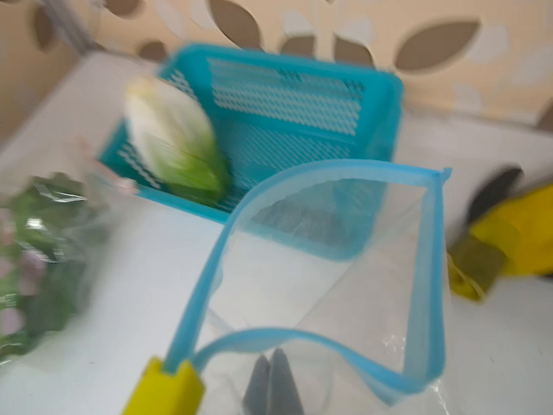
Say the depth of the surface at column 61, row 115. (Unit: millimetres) ~582mm
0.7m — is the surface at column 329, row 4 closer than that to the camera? yes
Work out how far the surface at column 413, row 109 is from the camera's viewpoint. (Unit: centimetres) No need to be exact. ~50cm
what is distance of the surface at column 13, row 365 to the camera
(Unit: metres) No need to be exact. ~0.35m
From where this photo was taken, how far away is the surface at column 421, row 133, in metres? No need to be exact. ~0.47m
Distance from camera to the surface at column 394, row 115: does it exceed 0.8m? no
